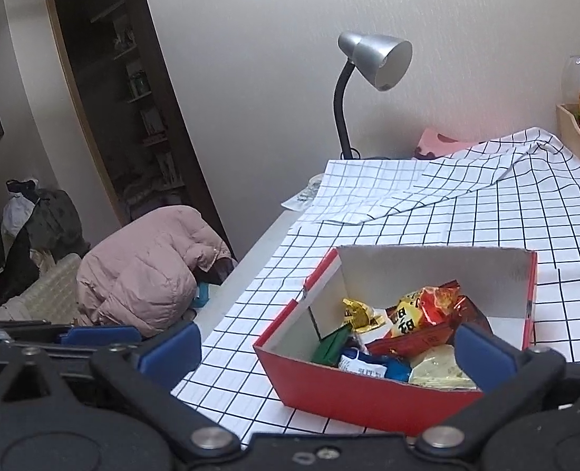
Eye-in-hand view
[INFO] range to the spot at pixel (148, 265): 118 cm.
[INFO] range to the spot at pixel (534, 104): 95 cm.
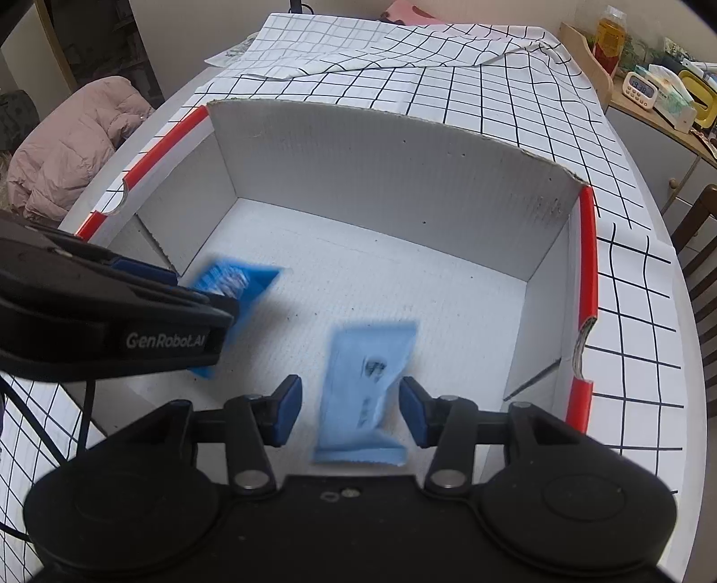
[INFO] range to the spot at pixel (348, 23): 52 cm.
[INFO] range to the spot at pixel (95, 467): 5 cm.
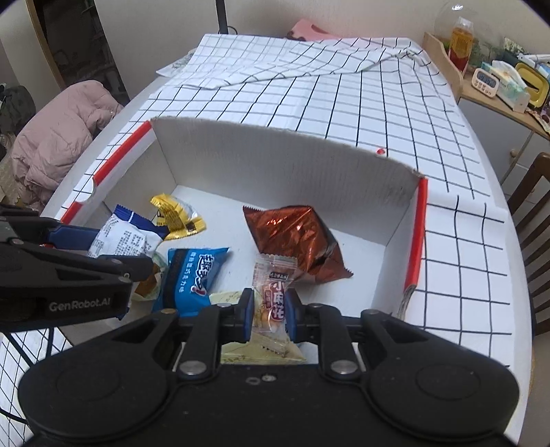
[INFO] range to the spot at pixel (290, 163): 23 cm.
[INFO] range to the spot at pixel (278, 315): 14 cm.
